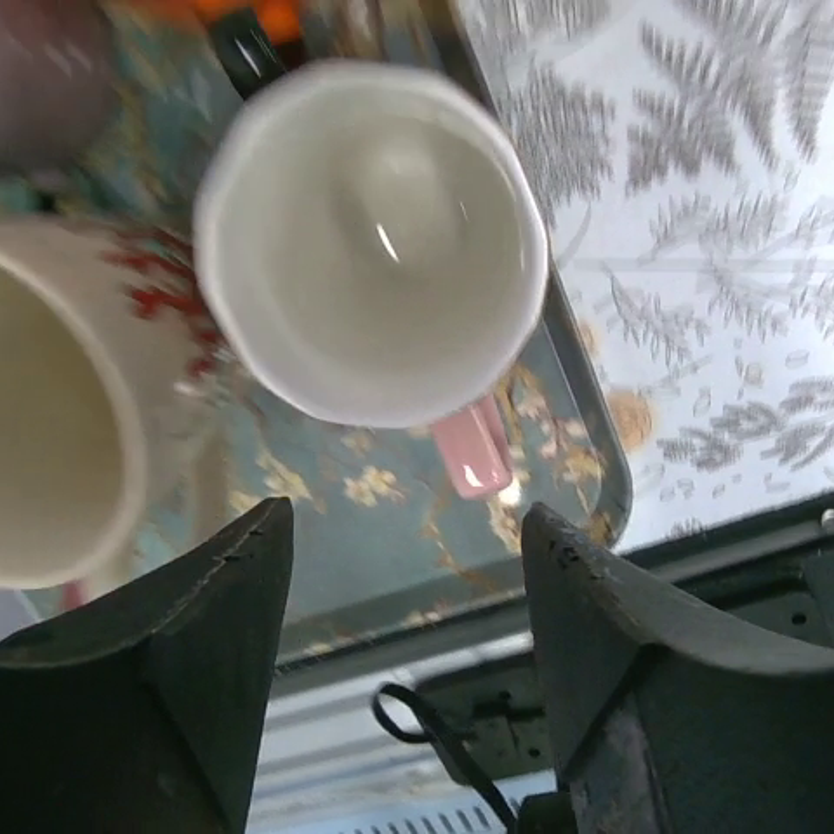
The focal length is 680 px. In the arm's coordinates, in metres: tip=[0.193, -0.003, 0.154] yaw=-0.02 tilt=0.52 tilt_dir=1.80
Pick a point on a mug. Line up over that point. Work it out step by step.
Mug: pixel (37, 365)
Spot straight below the gripper: (427, 437)
Error right in the picture ≈ -0.120 m
Error up in the picture ≈ 0.014 m
Picture right, in the arm's axes = (cos(yaw), sin(yaw)) = (cos(-0.02), sin(-0.02)) = (1.000, -0.020)
Picture up, in the arm's axes = (-sin(yaw), cos(yaw)) = (0.020, 1.000)
Move = error right * picture right + error up * picture up = -0.120 * (1.000, -0.020) + 0.014 * (0.020, 1.000) = (-0.120, 0.016) m
Goal = tip + move = (0.193, -0.003) + (-0.120, 0.016) = (0.073, 0.013) m
Length of the move = sqrt((-0.120)^2 + 0.016^2) = 0.121 m
Already lined up (within 0.02 m)? 0.121 >= 0.02, so no
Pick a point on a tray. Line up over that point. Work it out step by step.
Tray: pixel (397, 556)
Spot straight below the gripper: (427, 437)
Error right in the picture ≈ -0.024 m
Error up in the picture ≈ -0.101 m
Picture right, in the arm's axes = (cos(yaw), sin(yaw)) = (cos(-0.02), sin(-0.02)) = (1.000, -0.020)
Picture up, in the arm's axes = (-sin(yaw), cos(yaw)) = (0.020, 1.000)
Move = error right * picture right + error up * picture up = -0.024 * (1.000, -0.020) + (-0.101) * (0.020, 1.000) = (-0.026, -0.101) m
Goal = tip + move = (0.193, -0.003) + (-0.026, -0.101) = (0.167, -0.104) m
Length of the move = sqrt((-0.026)^2 + (-0.101)^2) = 0.104 m
Already lined up (within 0.02 m)? 0.104 >= 0.02, so no
